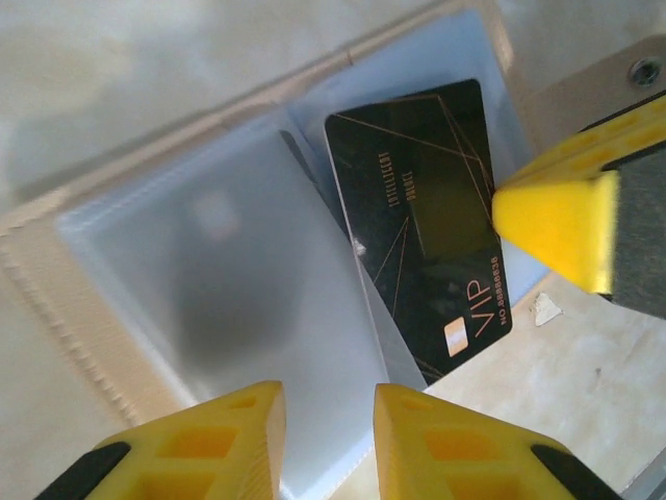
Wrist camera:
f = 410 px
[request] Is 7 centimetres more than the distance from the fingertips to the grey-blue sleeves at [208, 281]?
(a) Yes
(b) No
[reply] (a)
